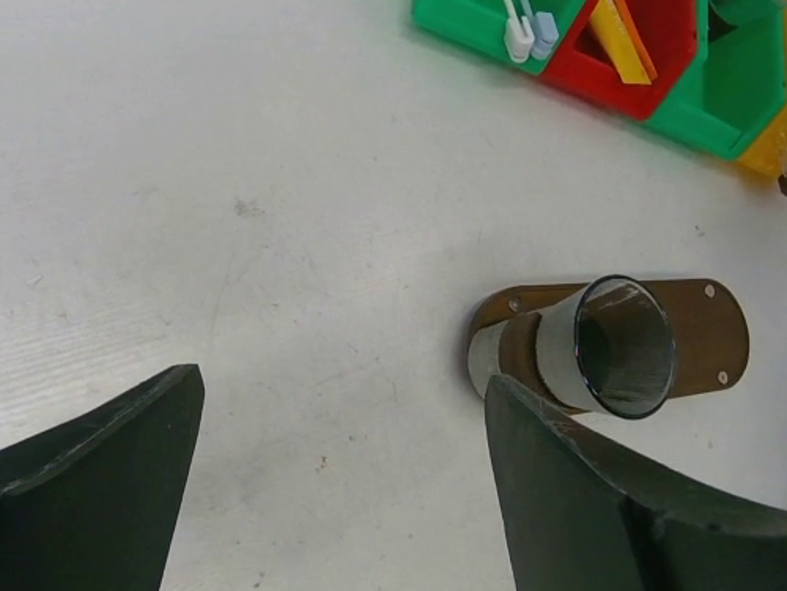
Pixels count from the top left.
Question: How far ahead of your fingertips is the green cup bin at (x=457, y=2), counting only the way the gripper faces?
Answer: Approx. 0.387 meters.

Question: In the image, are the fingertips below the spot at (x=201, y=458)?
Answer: No.

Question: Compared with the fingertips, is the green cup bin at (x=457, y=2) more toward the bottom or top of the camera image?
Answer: The green cup bin at (x=457, y=2) is nearer the top of the camera image than the fingertips.

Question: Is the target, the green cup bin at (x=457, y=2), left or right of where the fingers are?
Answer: Hmm, right.

